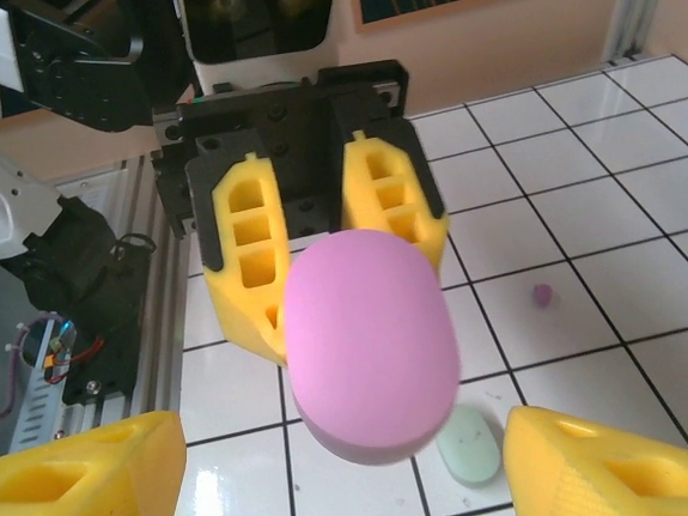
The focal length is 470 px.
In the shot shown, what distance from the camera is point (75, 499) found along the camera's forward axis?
60mm

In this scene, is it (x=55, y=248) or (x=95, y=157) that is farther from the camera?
(x=95, y=157)

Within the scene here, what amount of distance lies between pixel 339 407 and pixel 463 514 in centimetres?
30.0

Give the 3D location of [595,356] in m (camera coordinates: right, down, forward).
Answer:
(0.214, 0.084, 0.404)

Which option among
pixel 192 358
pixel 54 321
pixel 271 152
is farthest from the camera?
pixel 54 321

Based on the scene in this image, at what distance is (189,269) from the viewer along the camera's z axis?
1.802 ft

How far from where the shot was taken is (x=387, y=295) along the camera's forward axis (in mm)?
114

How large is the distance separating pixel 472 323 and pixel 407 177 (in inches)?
12.56

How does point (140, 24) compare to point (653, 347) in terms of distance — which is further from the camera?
point (653, 347)

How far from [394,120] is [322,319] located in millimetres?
84

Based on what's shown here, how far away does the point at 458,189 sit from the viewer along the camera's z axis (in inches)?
22.24

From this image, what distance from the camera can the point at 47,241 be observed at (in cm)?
39.8

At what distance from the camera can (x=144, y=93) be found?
0.741 feet

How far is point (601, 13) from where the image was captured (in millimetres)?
706

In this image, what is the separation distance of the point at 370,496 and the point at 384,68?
31.1cm

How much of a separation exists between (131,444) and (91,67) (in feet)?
0.674

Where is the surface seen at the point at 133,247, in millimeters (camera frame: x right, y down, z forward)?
(-238, -12, 528)

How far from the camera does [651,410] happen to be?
369mm

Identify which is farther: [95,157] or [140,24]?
[95,157]

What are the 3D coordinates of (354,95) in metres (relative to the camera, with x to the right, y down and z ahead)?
(0.004, -0.058, 0.169)

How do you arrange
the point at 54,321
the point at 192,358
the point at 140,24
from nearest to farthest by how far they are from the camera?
the point at 140,24
the point at 192,358
the point at 54,321

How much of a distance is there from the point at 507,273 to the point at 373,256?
1.265 feet

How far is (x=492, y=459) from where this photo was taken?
341mm
